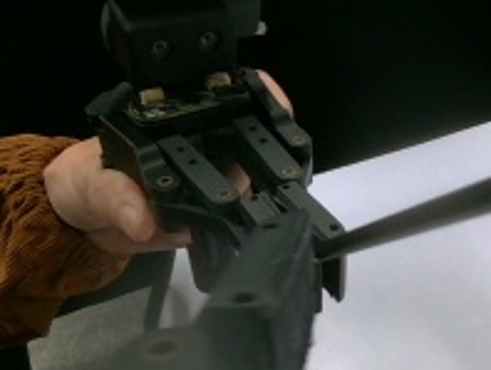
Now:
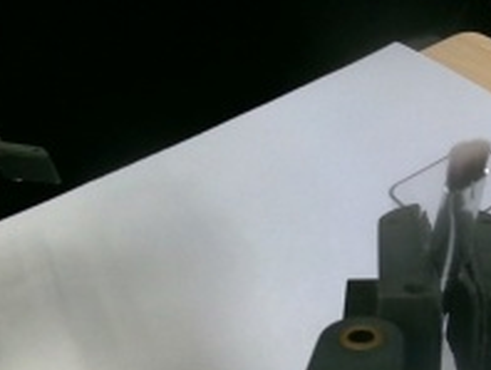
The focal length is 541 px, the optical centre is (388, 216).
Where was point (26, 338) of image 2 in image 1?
hidden
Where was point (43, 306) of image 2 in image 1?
hidden
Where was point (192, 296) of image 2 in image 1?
[434, 276]
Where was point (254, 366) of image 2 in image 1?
out of view
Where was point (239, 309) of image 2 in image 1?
out of view
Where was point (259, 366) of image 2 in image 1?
out of view
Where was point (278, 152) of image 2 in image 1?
out of view
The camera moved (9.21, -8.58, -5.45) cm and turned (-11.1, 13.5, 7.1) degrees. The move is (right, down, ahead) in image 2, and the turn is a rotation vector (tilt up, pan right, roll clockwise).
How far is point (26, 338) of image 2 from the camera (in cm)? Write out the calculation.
In image 1: hidden, so can't triangulate
Depth: about 39.2 cm
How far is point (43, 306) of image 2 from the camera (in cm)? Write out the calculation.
In image 1: hidden, so can't triangulate
Depth: about 41.4 cm
